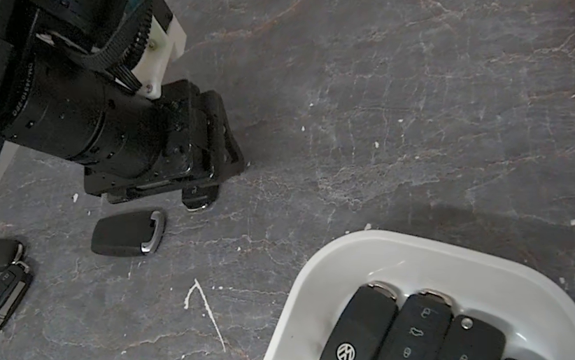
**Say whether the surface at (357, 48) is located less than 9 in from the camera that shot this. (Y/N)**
N

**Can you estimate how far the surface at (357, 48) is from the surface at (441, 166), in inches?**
It comes to 5.7 in.

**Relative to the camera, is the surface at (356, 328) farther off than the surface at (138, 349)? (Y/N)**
N

